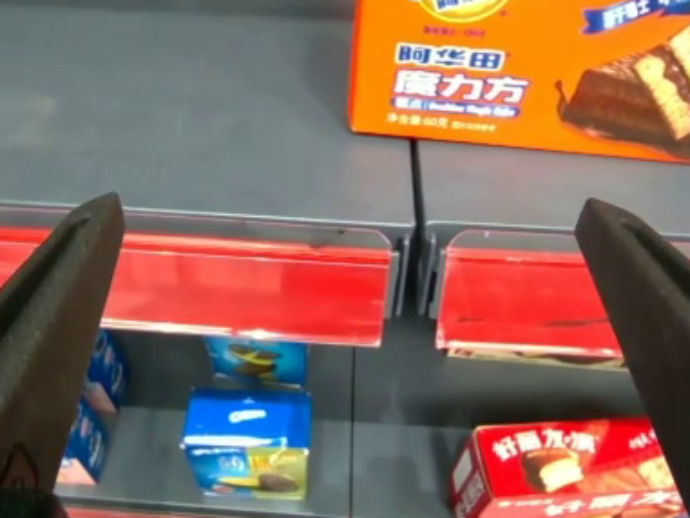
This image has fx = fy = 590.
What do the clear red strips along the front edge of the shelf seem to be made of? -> Transparent plastic
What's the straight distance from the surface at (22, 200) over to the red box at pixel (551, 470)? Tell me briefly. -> Close to 43.0 centimetres.
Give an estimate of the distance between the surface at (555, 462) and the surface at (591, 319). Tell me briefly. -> It's about 30.2 centimetres.
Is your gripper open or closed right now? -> Your gripper is open.
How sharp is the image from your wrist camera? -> Somewhat soft and blurry
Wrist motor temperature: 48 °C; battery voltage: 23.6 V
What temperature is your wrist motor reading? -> Your wrist motor is reading 48 °C.
